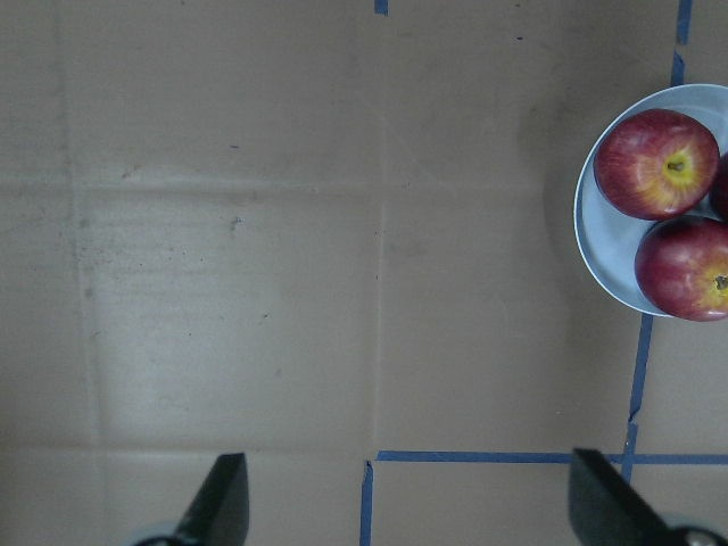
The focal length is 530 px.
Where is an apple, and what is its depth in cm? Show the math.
Location: (655, 162)
Opposite edges: (617, 123), (696, 202)
Span in pixels = √((696 - 617)² + (202 - 123)²) = 112 px
Real span ≈ 7.7 cm
Distance = focal length · real span / span in pixels = 530 · 7.7 / 112 = 36.4 cm
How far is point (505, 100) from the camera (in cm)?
41.8
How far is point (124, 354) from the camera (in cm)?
45.4
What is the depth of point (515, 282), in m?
0.447
